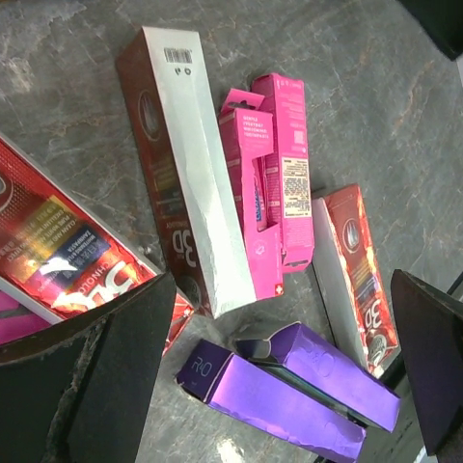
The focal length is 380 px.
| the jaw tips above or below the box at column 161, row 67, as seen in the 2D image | Below |
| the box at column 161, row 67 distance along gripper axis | 6.0 inches |
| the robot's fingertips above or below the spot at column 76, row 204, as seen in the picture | Below |
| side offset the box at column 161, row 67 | Left: 3.0 inches |
